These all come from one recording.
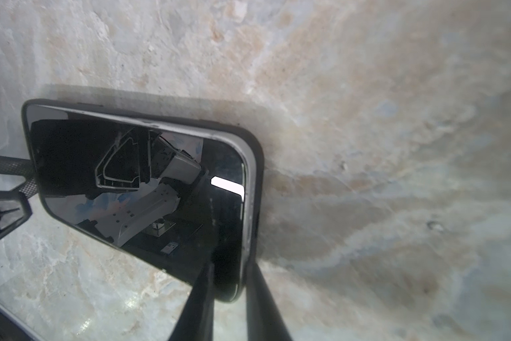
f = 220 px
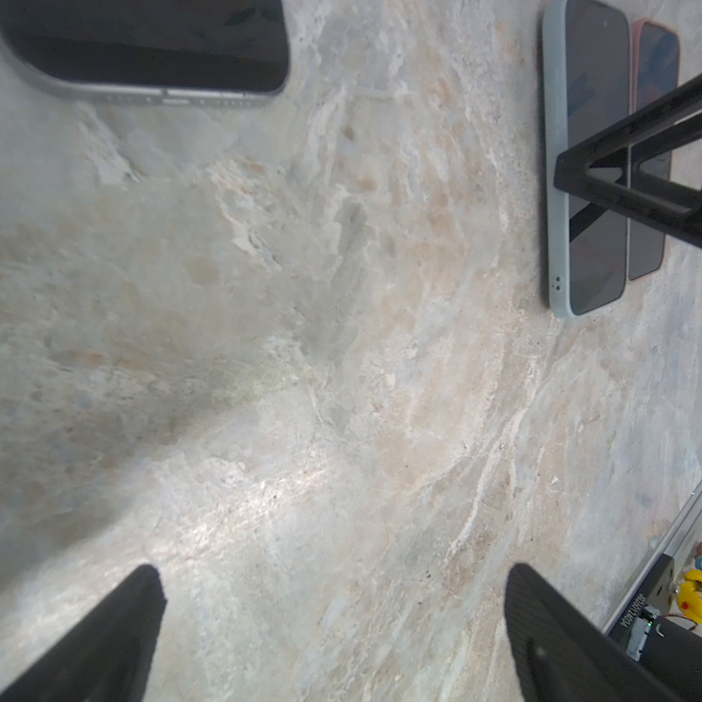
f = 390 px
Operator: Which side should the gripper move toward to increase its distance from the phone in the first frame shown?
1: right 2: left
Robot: 1
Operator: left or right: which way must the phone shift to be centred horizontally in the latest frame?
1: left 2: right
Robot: 2
